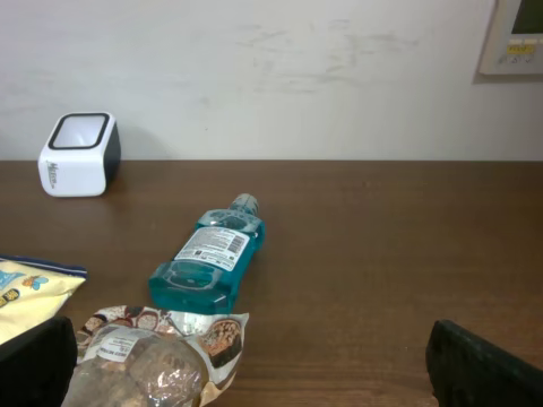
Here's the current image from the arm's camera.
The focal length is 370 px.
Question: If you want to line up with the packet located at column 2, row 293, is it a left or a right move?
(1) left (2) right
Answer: (1)

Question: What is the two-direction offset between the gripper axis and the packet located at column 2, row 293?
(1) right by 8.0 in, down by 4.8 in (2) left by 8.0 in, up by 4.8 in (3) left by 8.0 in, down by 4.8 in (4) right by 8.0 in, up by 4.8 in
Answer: (3)

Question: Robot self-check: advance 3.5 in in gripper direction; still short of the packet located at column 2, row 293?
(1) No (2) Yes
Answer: (2)

